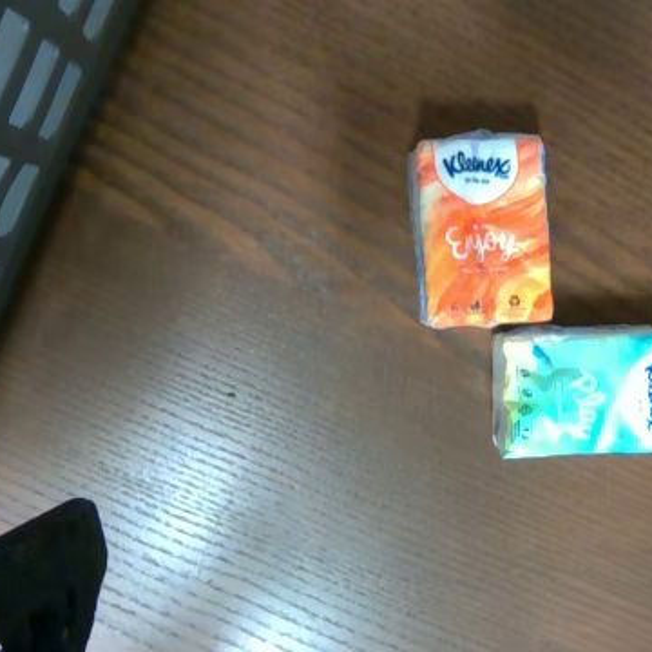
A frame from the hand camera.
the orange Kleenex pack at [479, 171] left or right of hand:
Right.
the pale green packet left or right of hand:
Right.
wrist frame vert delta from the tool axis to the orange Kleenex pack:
1.0in up.
